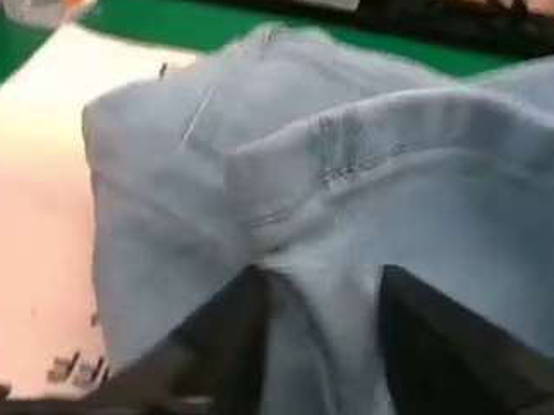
The spot at (259, 256): less than 300 millimeters from camera? Reply YES or NO. Answer: YES
The spot at (510, 307): less than 300 millimeters from camera? Reply YES or NO. Answer: YES
The light blue garment at (321, 251): less than 200 millimeters from camera? Reply YES or NO. Answer: YES
The spot at (489, 345): less than 200 millimeters from camera? Reply YES or NO. Answer: YES
